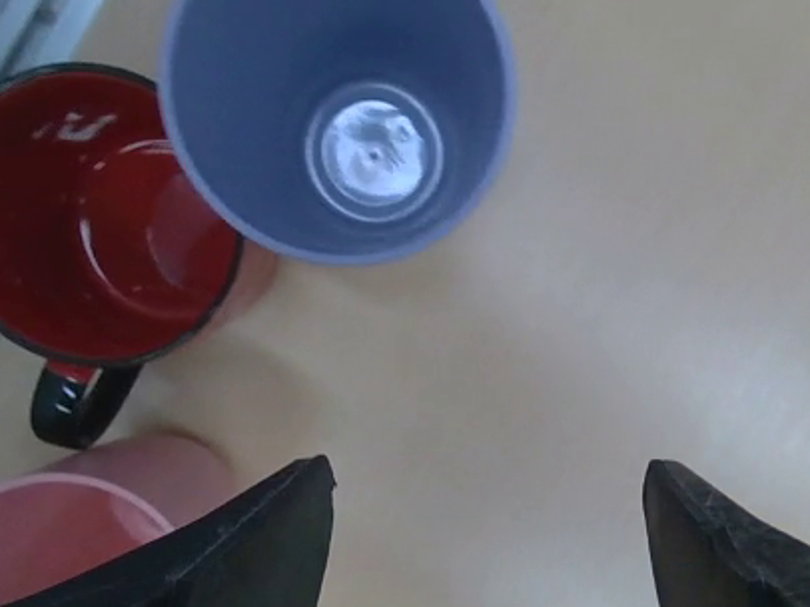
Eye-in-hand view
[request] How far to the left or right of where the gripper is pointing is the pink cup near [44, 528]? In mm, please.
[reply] Probably 159mm left.
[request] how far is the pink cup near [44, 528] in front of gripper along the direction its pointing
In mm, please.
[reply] Roughly 52mm ahead of the tips.
